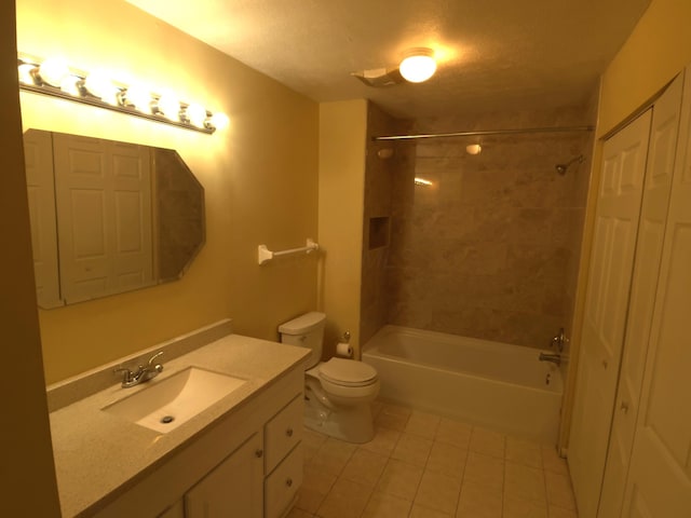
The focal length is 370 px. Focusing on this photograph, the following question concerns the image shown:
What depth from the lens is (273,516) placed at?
1.67 m

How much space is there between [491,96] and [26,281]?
2.82 m

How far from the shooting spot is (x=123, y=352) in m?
1.55

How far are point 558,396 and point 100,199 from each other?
9.10 ft

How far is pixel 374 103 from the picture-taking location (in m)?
2.84

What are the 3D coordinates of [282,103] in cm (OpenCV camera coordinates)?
(-41, -102, 244)

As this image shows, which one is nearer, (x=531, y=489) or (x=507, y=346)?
(x=531, y=489)

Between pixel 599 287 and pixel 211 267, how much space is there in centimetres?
197

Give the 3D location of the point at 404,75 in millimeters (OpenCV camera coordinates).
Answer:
(303, -946, 1921)

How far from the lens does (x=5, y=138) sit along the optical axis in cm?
47

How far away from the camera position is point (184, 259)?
5.89ft

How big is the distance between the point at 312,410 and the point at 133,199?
1837mm

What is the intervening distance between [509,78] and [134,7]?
1.98 metres

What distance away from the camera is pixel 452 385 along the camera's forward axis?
274 centimetres

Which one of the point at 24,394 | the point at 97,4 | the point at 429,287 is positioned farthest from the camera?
the point at 429,287

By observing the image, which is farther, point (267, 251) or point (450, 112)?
point (450, 112)

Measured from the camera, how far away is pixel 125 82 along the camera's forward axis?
149 cm

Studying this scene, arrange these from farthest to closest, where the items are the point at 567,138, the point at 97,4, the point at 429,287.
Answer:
1. the point at 429,287
2. the point at 567,138
3. the point at 97,4

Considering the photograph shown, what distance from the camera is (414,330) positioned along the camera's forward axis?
11.7ft

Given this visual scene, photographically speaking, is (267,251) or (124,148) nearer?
(124,148)

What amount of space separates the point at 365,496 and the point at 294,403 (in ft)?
2.46

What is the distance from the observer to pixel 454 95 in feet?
8.53

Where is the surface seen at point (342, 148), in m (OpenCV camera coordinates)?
(-0.02, -0.85, 2.86)
